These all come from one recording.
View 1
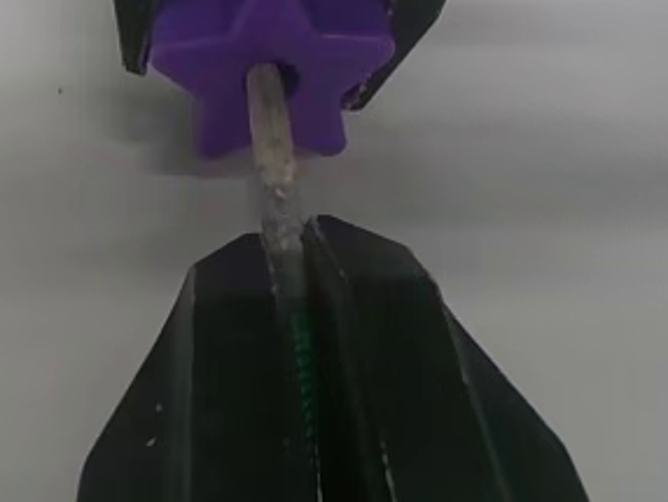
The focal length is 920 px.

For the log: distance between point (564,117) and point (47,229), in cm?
8.4 centimeters
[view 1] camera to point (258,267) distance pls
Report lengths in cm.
8.5 centimeters
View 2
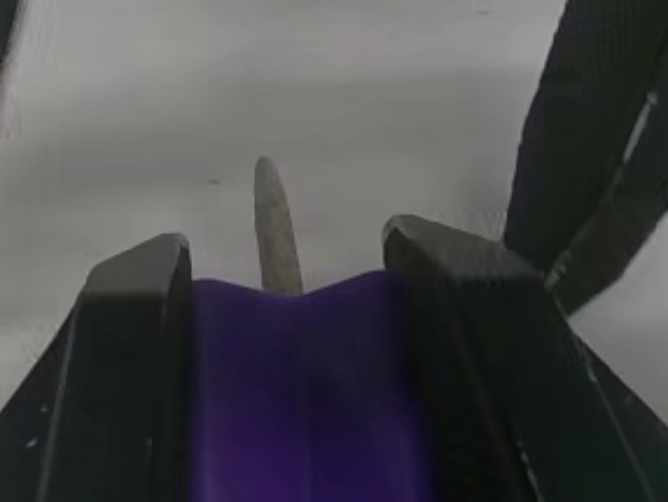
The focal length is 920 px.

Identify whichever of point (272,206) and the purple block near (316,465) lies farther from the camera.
point (272,206)
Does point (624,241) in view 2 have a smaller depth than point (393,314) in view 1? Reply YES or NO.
NO
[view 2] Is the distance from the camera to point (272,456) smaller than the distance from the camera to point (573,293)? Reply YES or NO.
YES
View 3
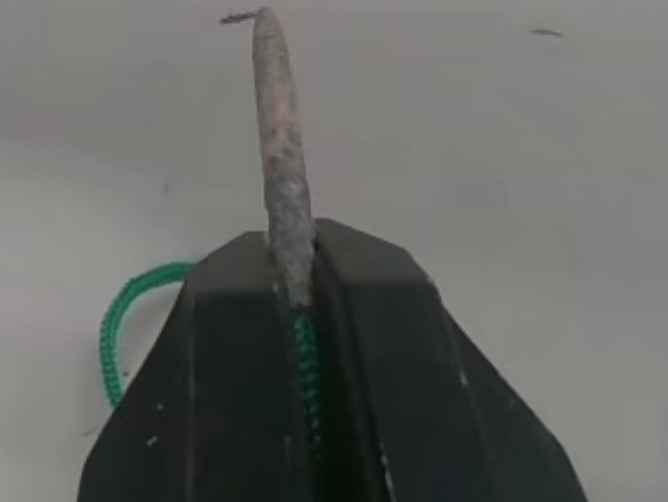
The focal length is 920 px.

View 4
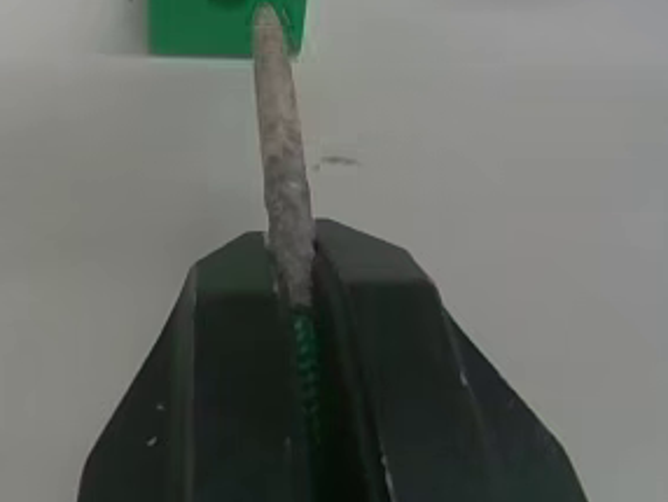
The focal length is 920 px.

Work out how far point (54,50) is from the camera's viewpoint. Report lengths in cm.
16.4 centimeters
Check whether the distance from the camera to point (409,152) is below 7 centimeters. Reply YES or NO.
NO
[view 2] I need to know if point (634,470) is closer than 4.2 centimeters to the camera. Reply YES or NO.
NO
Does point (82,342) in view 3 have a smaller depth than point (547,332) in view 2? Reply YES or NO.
NO
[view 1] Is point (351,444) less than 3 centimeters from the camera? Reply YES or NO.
NO
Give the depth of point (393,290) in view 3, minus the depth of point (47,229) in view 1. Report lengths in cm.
-4.6 centimeters
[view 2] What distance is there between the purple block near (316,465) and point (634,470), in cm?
2.5 centimeters
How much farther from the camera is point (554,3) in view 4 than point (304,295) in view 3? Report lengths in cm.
10.5 centimeters
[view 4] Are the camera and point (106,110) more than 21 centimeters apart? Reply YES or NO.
NO
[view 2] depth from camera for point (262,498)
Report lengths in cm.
7.6 centimeters
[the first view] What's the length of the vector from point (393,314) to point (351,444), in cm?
1.2 centimeters
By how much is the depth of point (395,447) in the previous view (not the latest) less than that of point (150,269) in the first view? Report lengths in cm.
5.6 centimeters
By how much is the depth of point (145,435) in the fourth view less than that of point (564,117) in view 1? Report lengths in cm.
8.4 centimeters
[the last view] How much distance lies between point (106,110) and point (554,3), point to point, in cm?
9.5 centimeters
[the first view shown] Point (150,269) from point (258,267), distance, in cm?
4.1 centimeters
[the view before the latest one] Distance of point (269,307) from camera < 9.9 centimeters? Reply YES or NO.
YES
